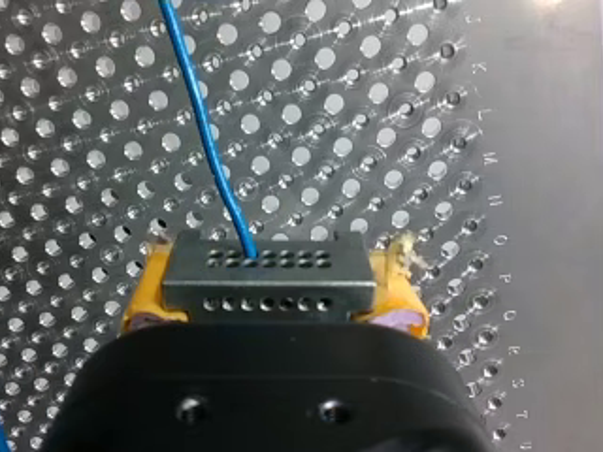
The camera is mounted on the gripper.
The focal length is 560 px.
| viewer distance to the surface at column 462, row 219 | 27.0 cm. |
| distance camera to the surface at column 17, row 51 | 26.2 cm. |
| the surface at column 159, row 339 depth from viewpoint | 8.6 cm. |
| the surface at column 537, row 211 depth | 26.6 cm. |
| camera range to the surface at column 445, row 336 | 29.1 cm. |
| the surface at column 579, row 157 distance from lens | 25.6 cm. |
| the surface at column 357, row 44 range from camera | 24.8 cm. |
